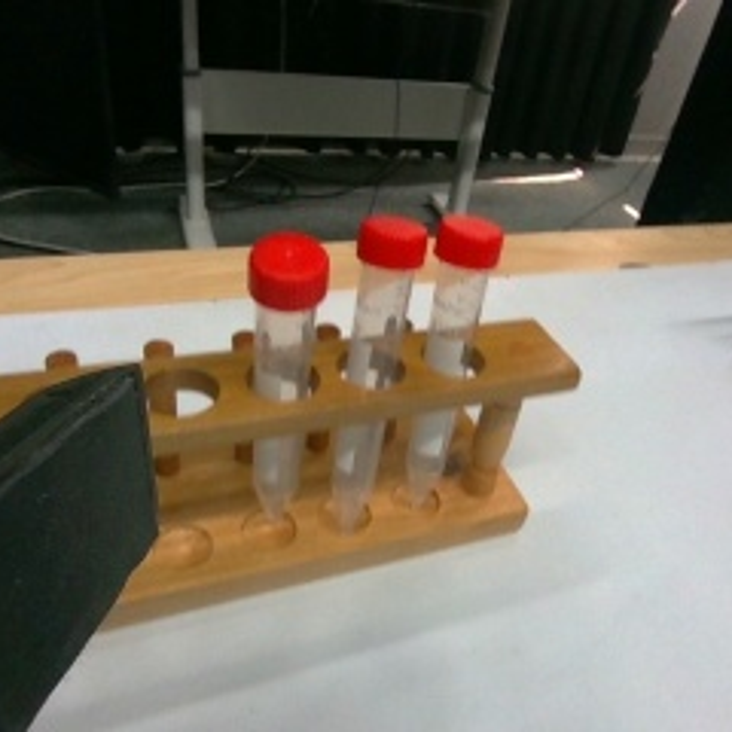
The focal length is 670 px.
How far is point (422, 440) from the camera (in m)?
0.243
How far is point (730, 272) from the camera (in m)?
0.535
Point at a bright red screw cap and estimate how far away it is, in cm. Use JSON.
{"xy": [288, 254], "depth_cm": 17.2}
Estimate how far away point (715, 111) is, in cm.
140.4
